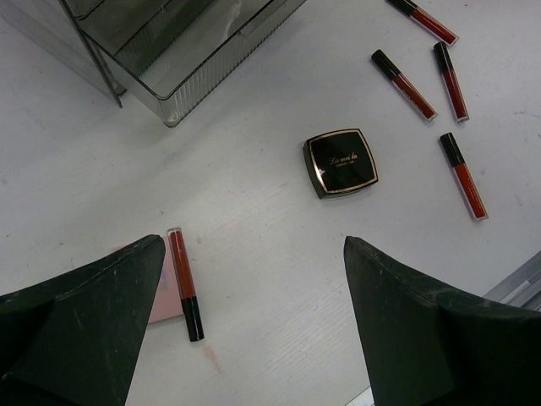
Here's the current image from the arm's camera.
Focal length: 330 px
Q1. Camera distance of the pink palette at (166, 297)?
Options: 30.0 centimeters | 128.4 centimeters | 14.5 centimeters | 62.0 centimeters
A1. 30.0 centimeters

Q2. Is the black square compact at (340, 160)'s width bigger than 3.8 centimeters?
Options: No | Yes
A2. Yes

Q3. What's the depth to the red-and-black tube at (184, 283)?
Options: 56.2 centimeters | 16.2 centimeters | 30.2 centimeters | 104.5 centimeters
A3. 30.2 centimeters

